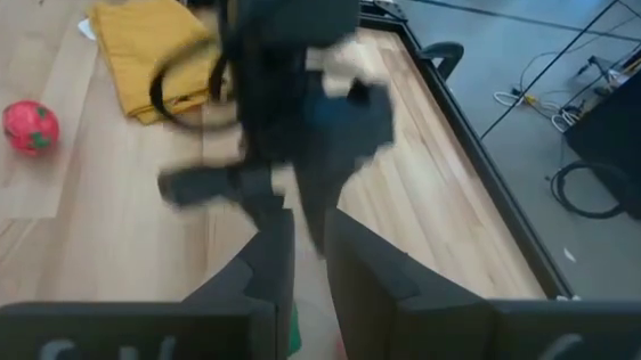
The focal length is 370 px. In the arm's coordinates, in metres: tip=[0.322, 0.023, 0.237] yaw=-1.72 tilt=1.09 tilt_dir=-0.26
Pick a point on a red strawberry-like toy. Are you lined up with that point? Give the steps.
Red strawberry-like toy: at (29, 119)
Spot straight below the gripper: below the image
Error right in the image ≈ -0.215 m
Error up in the image ≈ 0.201 m
Image right, in the arm's axes = (cos(yaw), sin(yaw)) = (cos(-1.72), sin(-1.72)) = (-0.149, -0.989)
Image up, in the arm's axes = (-sin(yaw), cos(yaw)) = (0.989, -0.149)
Move = error right × image right + error up × image up = -0.215 × (-0.149, -0.989) + 0.201 × (0.989, -0.149) = (0.231, 0.183) m
Goal = tip + move = (0.322, 0.023) + (0.231, 0.183) = (0.553, 0.206) m
Length of the move = √(0.231² + 0.183²) = 0.295 m
Lined up (within 0.02 m)? 0.295 ≥ 0.02, so no
